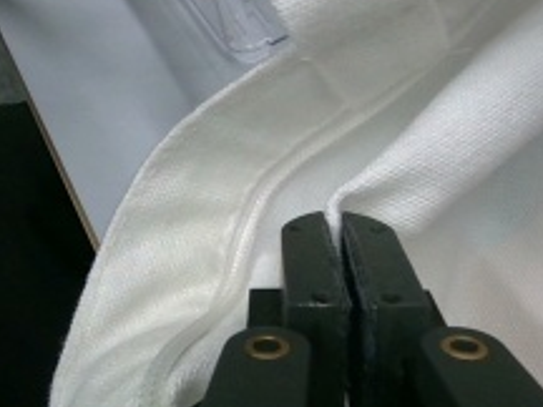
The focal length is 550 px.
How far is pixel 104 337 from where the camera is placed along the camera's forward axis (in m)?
0.105

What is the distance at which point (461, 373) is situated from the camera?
6.3 centimetres

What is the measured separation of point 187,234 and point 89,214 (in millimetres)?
76

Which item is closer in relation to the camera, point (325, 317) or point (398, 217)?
point (325, 317)

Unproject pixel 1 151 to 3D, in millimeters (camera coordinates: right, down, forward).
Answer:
(-123, -23, 252)

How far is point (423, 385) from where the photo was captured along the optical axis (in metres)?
0.065

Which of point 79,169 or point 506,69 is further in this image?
point 79,169

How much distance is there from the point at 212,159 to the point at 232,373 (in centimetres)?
6.0

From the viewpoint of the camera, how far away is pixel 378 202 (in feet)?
0.329

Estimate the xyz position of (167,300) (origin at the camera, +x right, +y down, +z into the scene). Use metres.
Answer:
(-0.021, 0.020, 0.112)

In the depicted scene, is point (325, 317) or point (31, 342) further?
point (31, 342)

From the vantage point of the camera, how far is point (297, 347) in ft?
0.222

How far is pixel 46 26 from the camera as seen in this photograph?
22.6cm

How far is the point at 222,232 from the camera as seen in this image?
122mm

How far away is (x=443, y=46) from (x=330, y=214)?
4.6 cm

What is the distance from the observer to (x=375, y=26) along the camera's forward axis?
3.89 inches

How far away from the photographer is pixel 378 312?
2.88 inches

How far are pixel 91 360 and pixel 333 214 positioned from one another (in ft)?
0.174

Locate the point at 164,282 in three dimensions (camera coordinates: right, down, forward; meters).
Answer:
(-0.022, 0.016, 0.112)

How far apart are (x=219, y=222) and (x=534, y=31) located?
0.073 metres

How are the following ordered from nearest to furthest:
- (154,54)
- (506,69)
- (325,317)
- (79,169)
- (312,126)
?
1. (325,317)
2. (506,69)
3. (312,126)
4. (79,169)
5. (154,54)

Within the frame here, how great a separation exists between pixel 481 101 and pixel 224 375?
0.217ft

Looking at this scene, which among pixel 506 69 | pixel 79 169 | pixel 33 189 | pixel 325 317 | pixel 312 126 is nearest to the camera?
pixel 325 317
